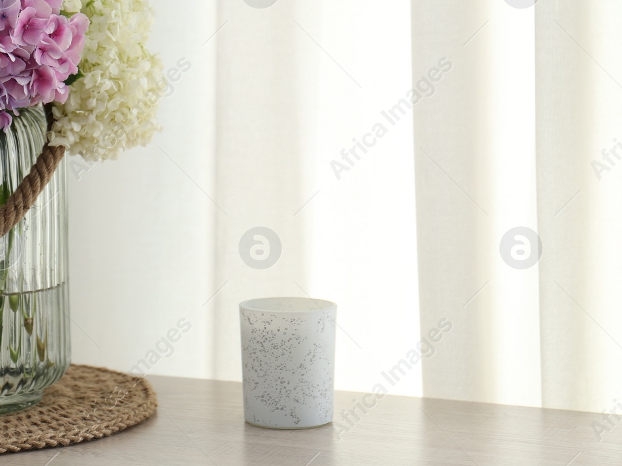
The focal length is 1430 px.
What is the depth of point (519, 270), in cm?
135.3
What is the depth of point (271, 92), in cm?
143.7
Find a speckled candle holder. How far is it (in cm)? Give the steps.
Position in the image: (288, 361)
Endpoints: (287, 297), (288, 429)
Apparent span = √((288 − 287)² + (429 − 297)²) = 132 px
Real span ≈ 10.2 cm
Depth = focal length × real span / apparent span = 1430 × 10.2 / 132 = 110.5 cm
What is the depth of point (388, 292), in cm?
141.4
